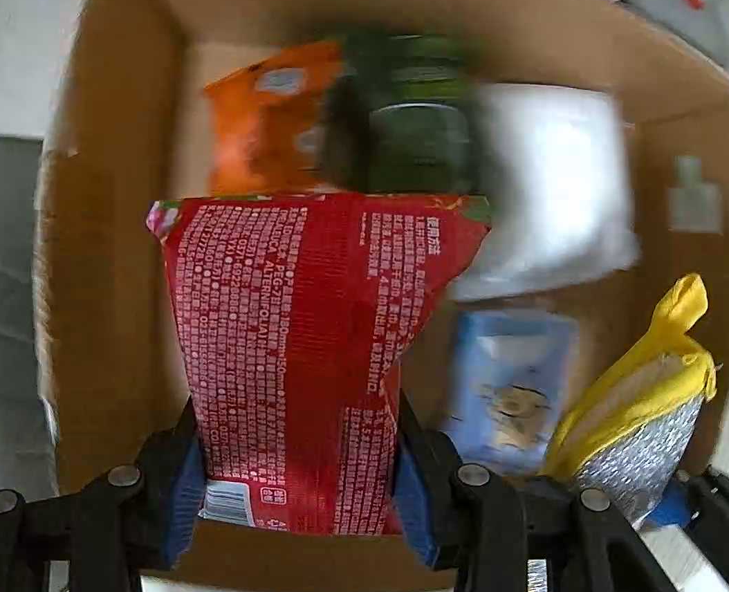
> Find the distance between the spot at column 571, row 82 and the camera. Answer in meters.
0.208 m
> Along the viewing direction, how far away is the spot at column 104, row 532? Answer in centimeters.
6.0 cm
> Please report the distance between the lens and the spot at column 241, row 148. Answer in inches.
6.7 in
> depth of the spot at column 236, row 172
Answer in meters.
0.174 m
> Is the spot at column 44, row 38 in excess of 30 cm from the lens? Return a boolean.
true
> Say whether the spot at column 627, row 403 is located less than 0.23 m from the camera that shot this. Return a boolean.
true
